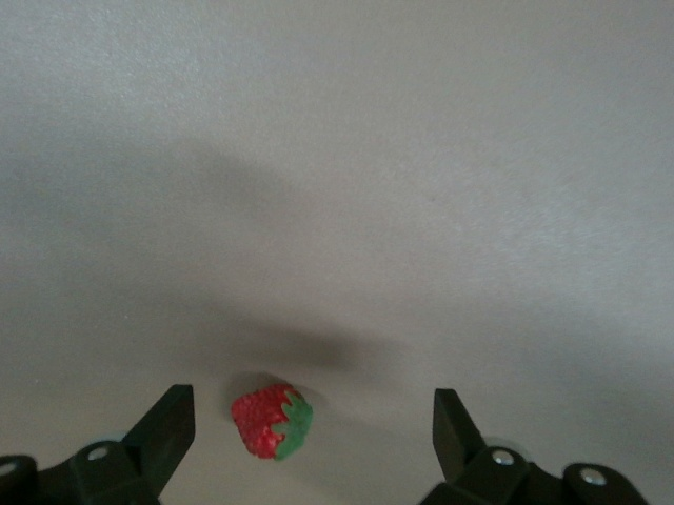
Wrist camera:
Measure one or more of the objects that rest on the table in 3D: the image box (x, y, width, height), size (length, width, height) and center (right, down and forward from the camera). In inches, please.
- red toy strawberry: [231, 384, 82, 77]; [1.4, 0.9, 1.0]; [-1.1, 2.8, 7.1] in

